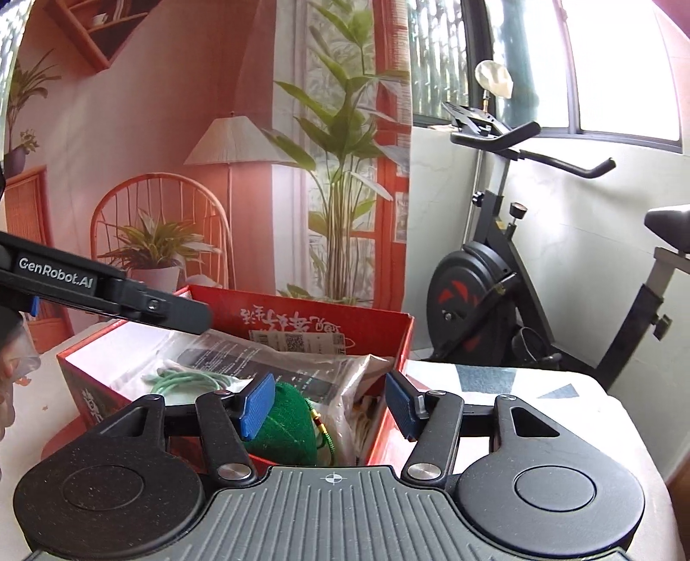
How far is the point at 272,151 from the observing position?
30.69 inches

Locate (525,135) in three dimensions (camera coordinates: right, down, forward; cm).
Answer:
(42.0, -35.9, 53.3)

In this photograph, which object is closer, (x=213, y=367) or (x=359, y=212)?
(x=213, y=367)

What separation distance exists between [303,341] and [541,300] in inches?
42.18

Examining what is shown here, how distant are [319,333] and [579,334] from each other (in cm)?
99.2

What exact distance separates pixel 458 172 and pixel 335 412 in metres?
1.336

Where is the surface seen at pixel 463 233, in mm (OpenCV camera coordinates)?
(601, -310, 1345)

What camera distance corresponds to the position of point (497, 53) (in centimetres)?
115.9

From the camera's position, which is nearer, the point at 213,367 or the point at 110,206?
the point at 213,367

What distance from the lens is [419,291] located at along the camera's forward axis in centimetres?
140.8

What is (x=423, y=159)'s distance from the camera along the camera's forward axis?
1.224 m

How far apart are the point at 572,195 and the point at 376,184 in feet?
2.341

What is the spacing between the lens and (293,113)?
75.2 cm

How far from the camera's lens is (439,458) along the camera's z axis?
0.062 m

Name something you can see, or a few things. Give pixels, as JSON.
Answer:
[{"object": "pale green cable", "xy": [189, 380]}, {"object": "green pouch", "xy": [284, 427]}]

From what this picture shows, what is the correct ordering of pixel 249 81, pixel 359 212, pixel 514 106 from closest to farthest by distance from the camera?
pixel 249 81
pixel 359 212
pixel 514 106

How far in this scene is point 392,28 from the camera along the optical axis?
70.4cm

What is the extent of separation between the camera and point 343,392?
0.896 ft
